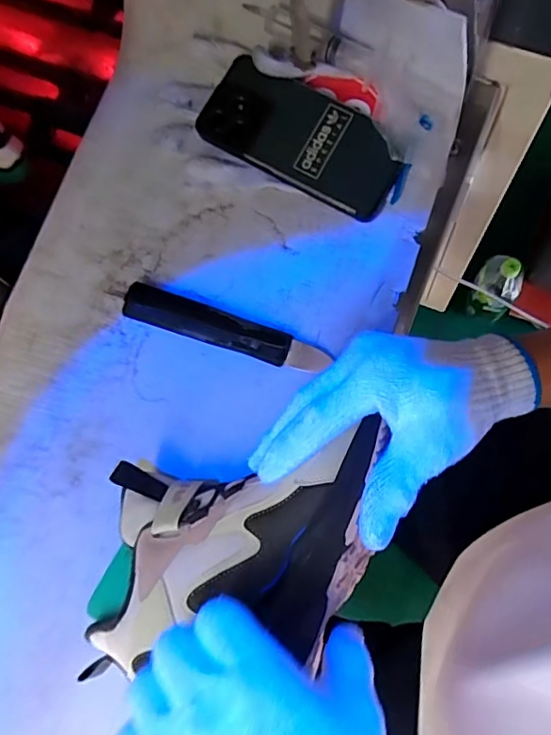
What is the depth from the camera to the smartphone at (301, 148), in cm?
43.8
